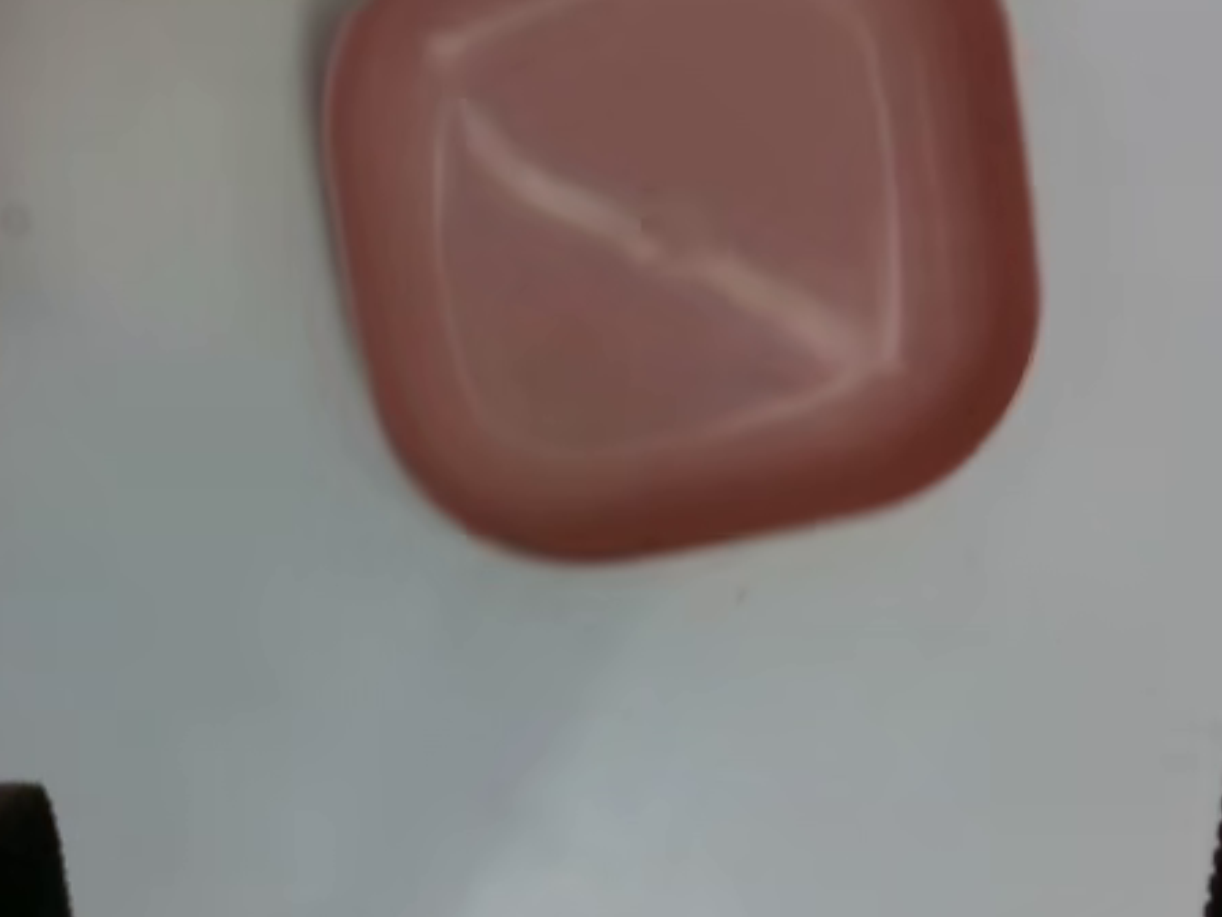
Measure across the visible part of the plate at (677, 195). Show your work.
Actual size: about 14.7 cm
Edge pixels: (341, 264), (1021, 134)
Apparent size = sqrt((1021 - 341)^2 + (264 - 134)^2) = 692 px
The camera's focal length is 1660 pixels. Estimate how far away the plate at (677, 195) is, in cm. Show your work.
Depth = focal length * actual size / apparent size = 1660 * 14.7 / 692 = 35.3 cm
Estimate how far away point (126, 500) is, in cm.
34.4
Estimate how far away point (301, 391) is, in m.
0.348
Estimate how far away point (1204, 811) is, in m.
0.394
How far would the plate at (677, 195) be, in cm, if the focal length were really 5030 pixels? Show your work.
Depth = focal length * actual size / apparent size = 5030 * 14.7 / 692 = 106.9 cm
